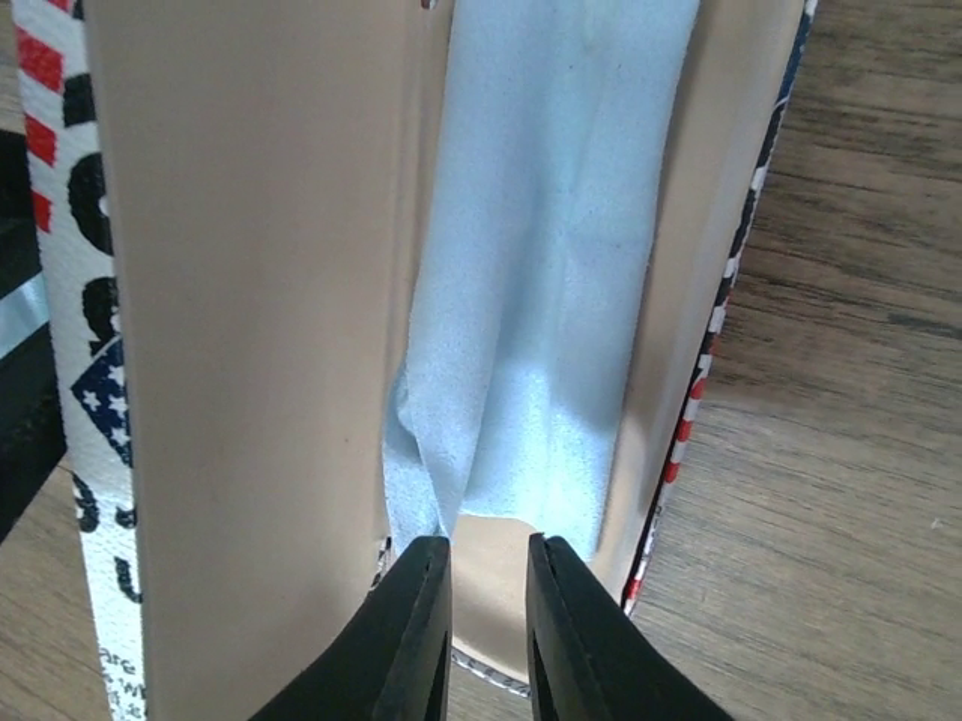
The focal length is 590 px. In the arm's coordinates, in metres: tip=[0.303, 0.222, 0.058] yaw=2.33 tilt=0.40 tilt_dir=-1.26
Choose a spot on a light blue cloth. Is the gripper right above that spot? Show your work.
Light blue cloth: at (502, 421)
Spot straight below the gripper: (538, 491)
Error right in the picture ~ -0.007 m
Error up in the picture ~ 0.015 m
Picture right, in the arm's axes = (cos(yaw), sin(yaw)) = (cos(2.33), sin(2.33)) = (-0.688, 0.725)
Picture up, in the arm's axes = (-sin(yaw), cos(yaw)) = (-0.725, -0.688)
Move = error right * picture right + error up * picture up = -0.007 * (-0.688, 0.725) + 0.015 * (-0.725, -0.688) = (-0.006, -0.015) m
Goal = tip + move = (0.303, 0.222) + (-0.006, -0.015) = (0.297, 0.207) m
Distance to move = sqrt((-0.006)**2 + (-0.015)**2) = 0.016 m
Lined up (within 0.02 m)? 0.016 < 0.02, so yes
